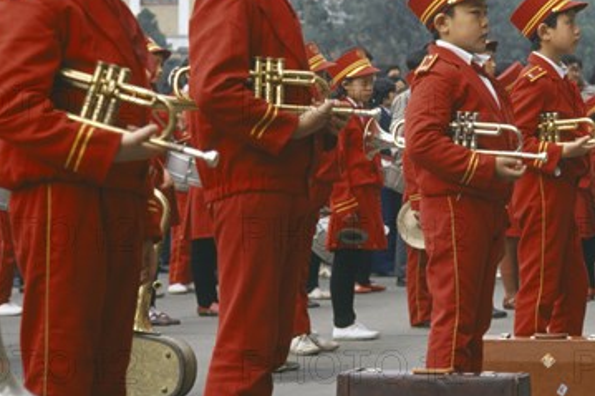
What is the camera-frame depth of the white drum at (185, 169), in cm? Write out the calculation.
Edges: (173, 152), (186, 191)
Actual size across the line of sight ≈ 27.2 cm
Size in pixels = √((186 - 173)² + (191 - 152)²) = 41 px
Focal length ≈ 2160 px
Depth = focal length × actual size / size in pixels = 2160 × 27.2 / 41 = 1433.0 cm
